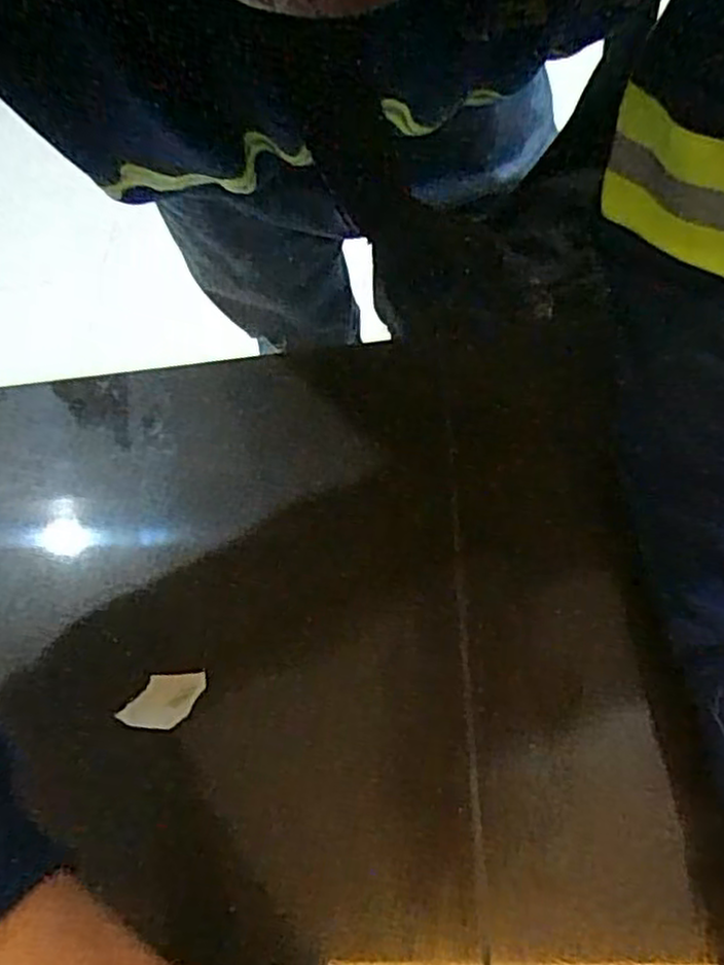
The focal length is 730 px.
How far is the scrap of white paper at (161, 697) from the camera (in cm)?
33.4
